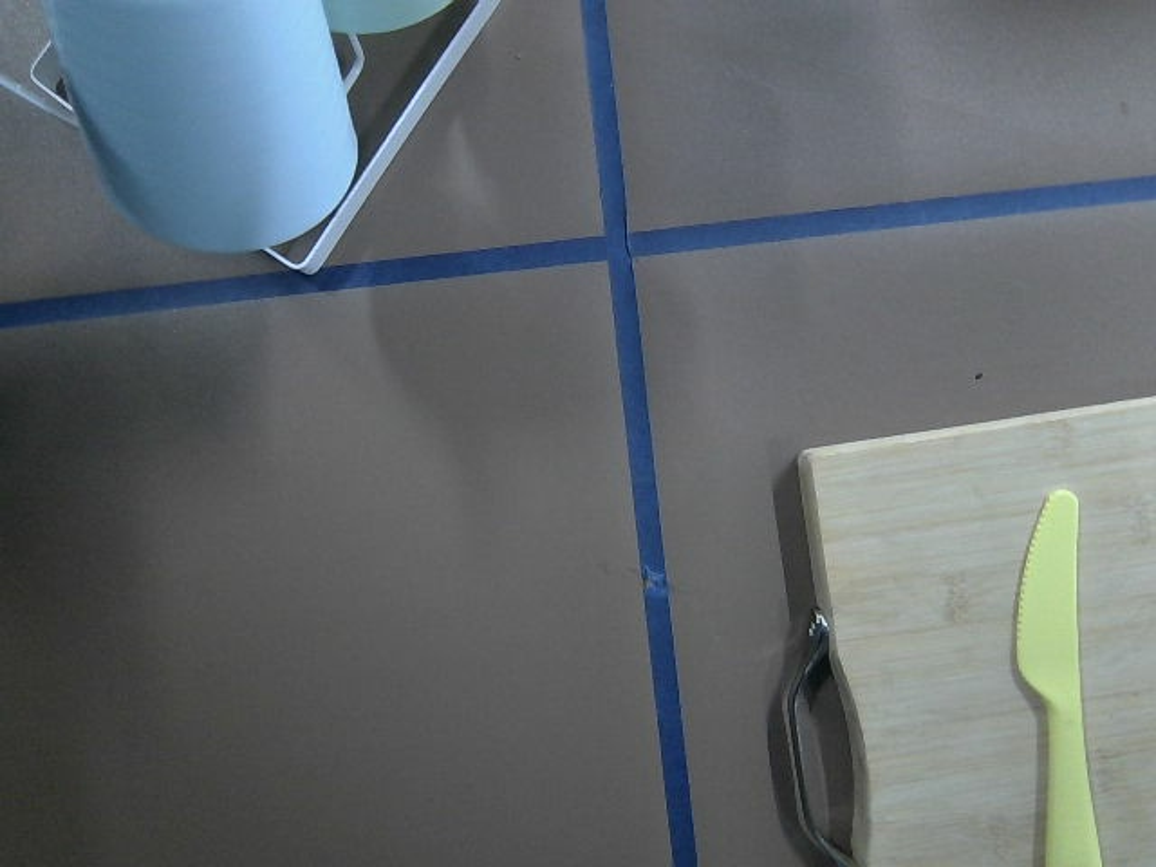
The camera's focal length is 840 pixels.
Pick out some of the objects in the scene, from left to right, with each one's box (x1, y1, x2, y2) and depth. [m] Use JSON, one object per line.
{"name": "light blue cup", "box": [43, 0, 358, 251], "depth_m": 0.207}
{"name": "wooden cutting board", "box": [800, 399, 1156, 867], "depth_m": 0.323}
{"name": "yellow plastic knife", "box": [1017, 489, 1102, 867], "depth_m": 0.321}

